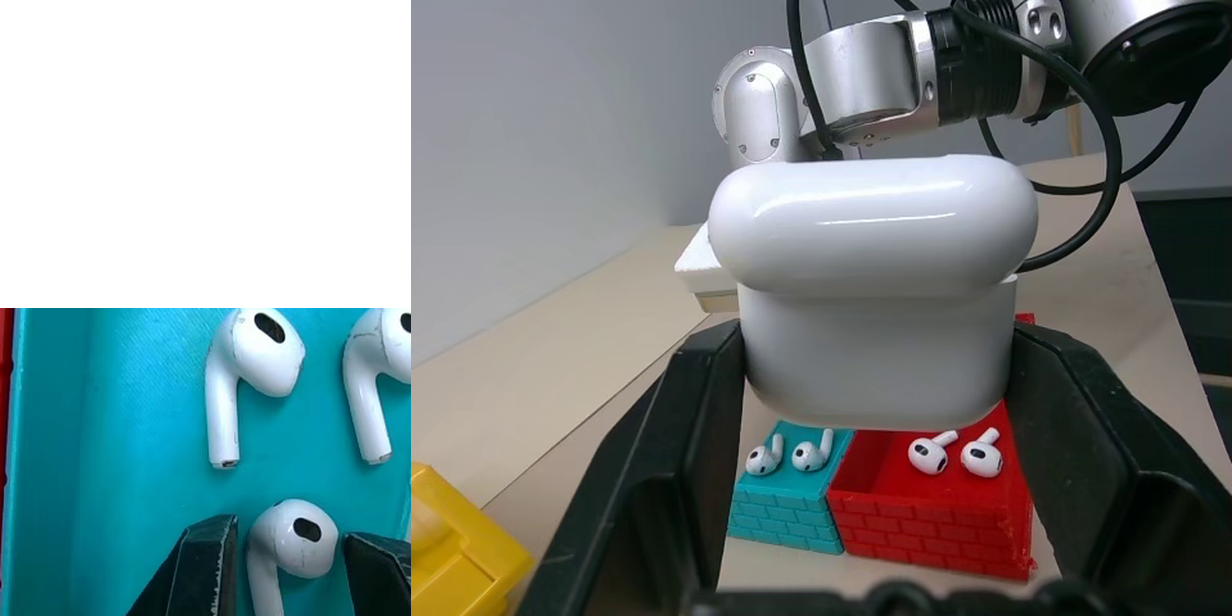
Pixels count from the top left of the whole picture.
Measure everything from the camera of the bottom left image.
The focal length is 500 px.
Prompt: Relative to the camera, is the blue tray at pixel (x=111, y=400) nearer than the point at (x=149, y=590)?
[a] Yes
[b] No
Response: b

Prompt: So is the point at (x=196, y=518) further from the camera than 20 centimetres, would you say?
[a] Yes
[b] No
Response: b

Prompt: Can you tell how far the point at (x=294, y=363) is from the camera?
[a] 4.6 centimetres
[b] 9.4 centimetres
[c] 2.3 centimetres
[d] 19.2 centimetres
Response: b

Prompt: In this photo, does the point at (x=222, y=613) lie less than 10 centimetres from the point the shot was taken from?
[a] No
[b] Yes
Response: b

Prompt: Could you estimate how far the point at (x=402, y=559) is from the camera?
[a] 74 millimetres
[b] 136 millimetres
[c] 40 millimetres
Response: a

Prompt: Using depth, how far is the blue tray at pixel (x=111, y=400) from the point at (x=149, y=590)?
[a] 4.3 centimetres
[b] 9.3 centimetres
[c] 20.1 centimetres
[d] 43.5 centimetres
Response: a

